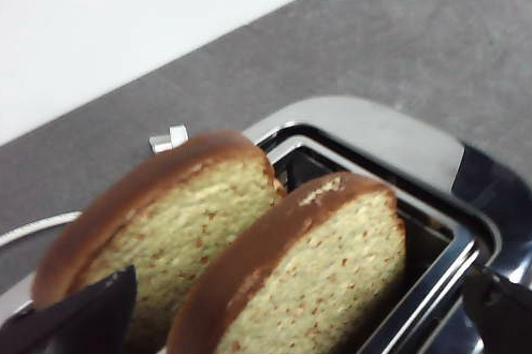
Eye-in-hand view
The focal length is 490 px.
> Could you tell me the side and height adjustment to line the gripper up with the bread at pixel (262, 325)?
left 13 millimeters, then down 27 millimeters
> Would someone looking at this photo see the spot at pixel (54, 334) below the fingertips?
yes
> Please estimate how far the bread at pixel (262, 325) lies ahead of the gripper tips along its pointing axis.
16 millimeters
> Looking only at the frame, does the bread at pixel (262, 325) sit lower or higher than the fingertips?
lower
